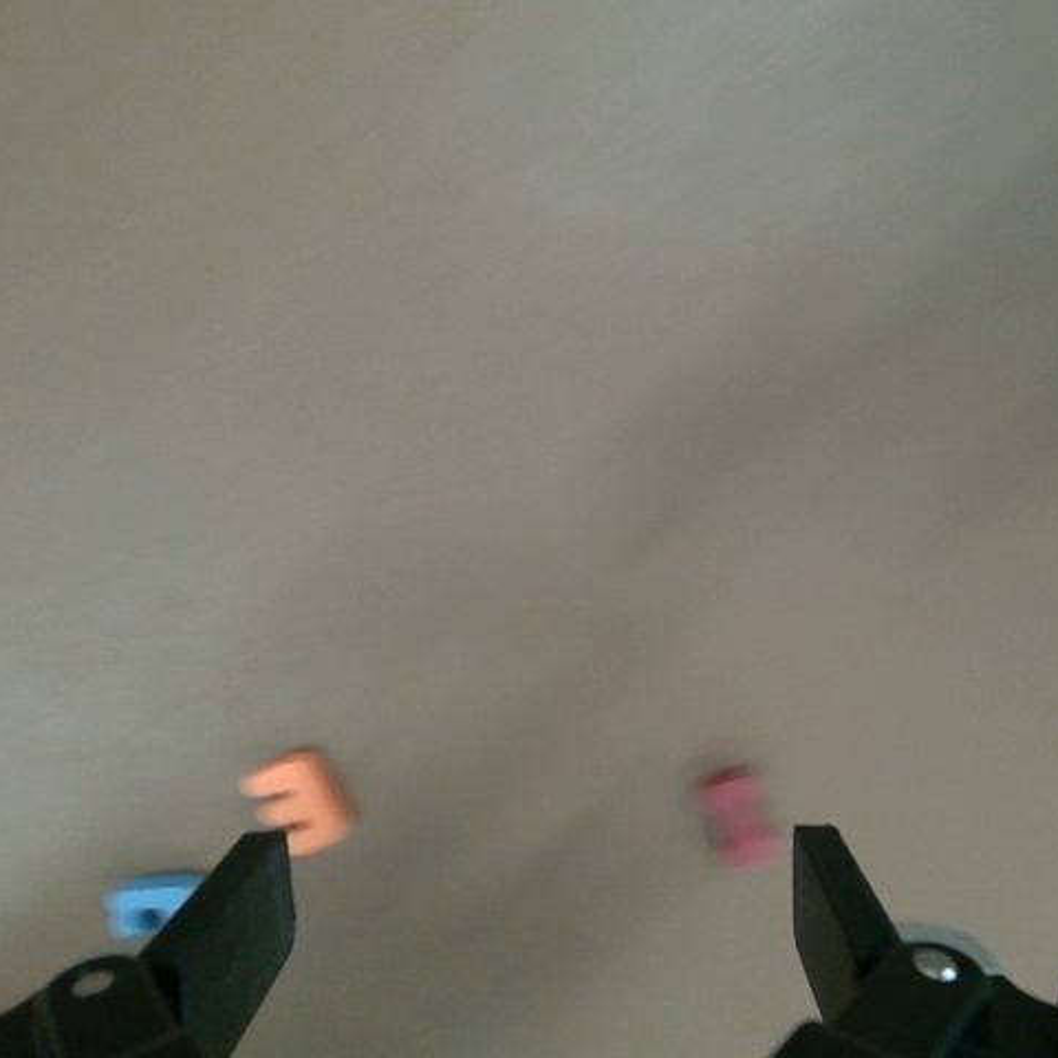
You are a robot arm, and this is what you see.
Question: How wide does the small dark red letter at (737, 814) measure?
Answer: 0.9 in

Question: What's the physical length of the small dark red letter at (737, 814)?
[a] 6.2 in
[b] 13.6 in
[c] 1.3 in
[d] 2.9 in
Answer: c

